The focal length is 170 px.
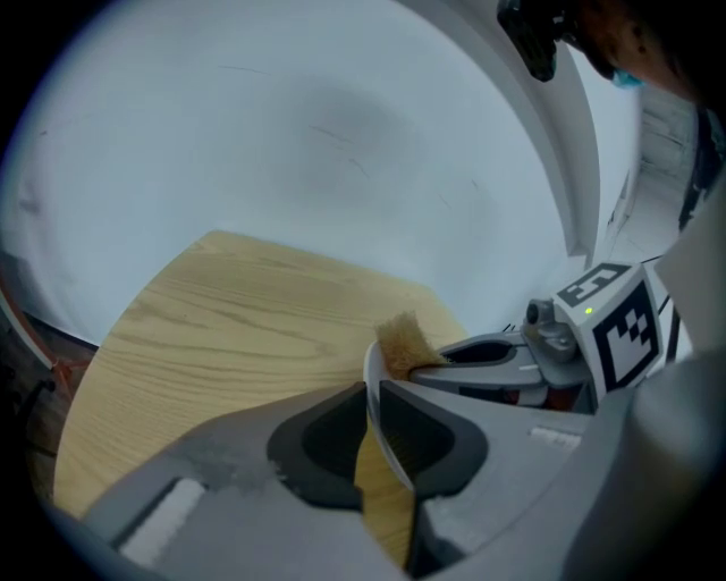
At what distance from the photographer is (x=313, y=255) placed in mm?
354

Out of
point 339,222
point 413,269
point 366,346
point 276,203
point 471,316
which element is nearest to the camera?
point 366,346

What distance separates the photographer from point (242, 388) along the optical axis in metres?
0.12

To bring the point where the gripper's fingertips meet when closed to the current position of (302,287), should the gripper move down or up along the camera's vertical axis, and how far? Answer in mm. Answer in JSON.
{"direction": "up", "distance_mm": 64}

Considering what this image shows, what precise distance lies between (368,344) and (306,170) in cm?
31.5

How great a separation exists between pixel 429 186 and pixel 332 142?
0.23 meters

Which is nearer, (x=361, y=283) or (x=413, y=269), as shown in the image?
(x=361, y=283)

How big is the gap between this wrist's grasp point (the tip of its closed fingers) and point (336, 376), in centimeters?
7.9

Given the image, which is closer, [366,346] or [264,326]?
[264,326]

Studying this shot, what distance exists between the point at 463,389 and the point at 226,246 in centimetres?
38.0

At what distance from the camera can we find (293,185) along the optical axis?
0.27 metres

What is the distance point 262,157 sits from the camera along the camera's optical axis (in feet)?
0.73

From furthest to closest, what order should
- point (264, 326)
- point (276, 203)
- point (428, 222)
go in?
point (428, 222) > point (276, 203) > point (264, 326)

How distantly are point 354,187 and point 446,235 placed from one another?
0.28 m

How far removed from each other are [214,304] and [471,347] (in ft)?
0.92

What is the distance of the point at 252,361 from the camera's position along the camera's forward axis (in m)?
0.14

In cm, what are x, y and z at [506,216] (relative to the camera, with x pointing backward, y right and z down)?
(-44.1, 46.3, -25.8)

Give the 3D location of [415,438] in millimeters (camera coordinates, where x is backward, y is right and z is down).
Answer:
(-66, 24, 69)

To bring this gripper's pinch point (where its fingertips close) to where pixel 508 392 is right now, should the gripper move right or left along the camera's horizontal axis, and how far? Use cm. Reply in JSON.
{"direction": "right", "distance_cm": 8.4}

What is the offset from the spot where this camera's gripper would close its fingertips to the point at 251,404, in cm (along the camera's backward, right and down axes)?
(-0.3, -10.4, 3.9)

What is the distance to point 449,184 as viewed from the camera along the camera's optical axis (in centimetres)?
34.3

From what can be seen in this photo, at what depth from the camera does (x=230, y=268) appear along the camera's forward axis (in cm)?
21.9

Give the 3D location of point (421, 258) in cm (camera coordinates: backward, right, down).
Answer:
(-45.8, 15.5, -10.1)

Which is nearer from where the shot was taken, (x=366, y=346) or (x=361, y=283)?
(x=366, y=346)

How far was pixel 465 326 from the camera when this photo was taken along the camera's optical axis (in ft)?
2.75

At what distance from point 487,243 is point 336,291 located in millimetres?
527

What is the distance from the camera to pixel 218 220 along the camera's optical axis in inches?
10.26
